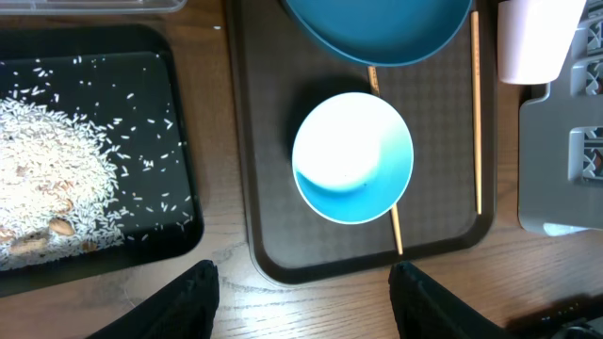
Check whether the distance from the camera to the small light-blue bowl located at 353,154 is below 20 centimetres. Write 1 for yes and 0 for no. 0
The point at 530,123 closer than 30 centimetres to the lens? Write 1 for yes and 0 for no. 0
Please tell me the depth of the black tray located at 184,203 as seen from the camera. Around 28.7 centimetres.
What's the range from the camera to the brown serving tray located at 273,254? Around 31.5 centimetres.
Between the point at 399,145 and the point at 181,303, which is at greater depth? The point at 399,145.
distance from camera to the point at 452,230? Around 37.4 centimetres.
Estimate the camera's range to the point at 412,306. Around 7.9 centimetres.
